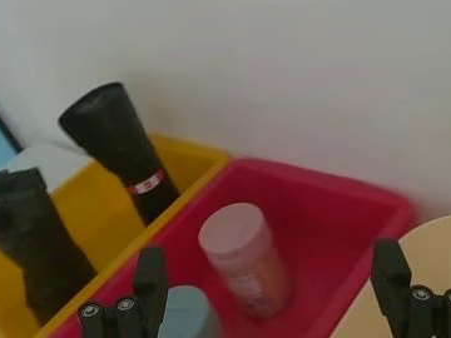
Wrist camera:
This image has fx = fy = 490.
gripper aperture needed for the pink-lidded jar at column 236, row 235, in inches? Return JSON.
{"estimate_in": 1.7}
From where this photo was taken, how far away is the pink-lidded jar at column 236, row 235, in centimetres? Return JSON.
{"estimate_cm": 35.0}
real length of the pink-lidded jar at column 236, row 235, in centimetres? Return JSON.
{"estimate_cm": 9.0}
